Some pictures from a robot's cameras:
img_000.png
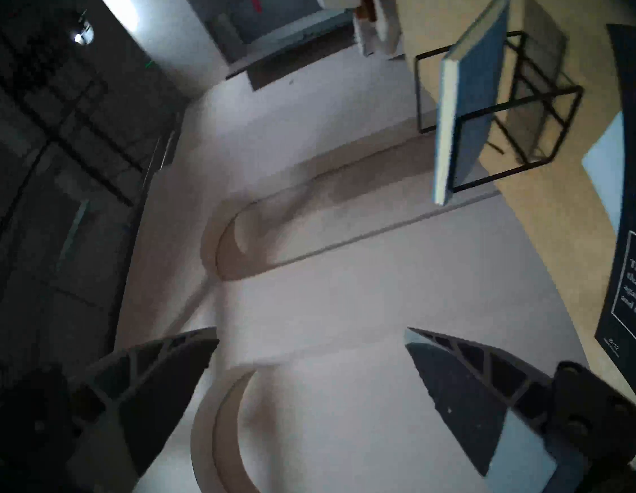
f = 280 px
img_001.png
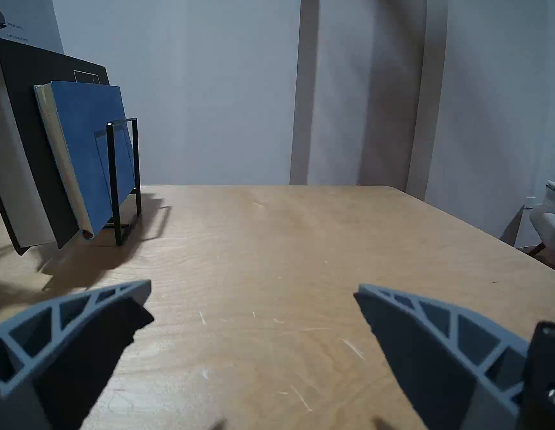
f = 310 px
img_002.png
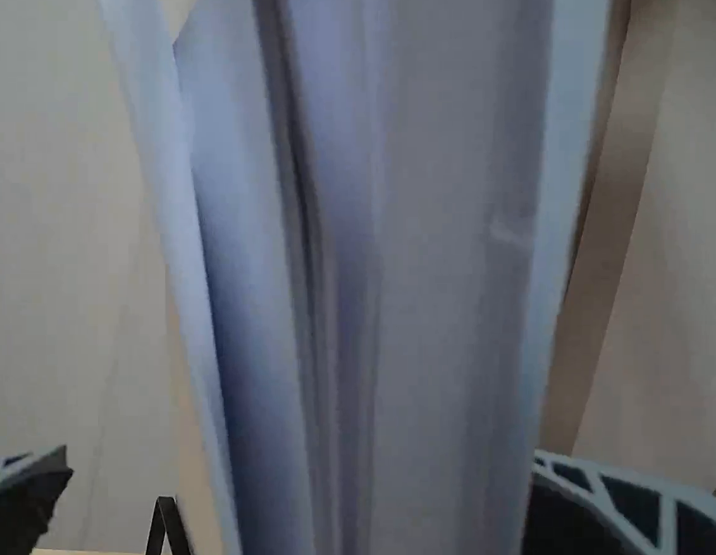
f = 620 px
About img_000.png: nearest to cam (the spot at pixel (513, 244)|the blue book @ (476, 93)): blue book @ (476, 93)
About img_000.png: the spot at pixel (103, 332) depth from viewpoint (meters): 1.91
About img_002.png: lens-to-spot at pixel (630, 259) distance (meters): 1.77
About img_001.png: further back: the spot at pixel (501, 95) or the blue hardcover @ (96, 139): spot at pixel (501, 95)
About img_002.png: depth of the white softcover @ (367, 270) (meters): 0.07
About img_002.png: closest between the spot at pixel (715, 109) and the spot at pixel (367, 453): spot at pixel (367, 453)
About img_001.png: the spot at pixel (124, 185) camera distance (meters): 0.35
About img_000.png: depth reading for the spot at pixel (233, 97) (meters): 3.37
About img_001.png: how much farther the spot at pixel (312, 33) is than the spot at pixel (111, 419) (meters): 1.34
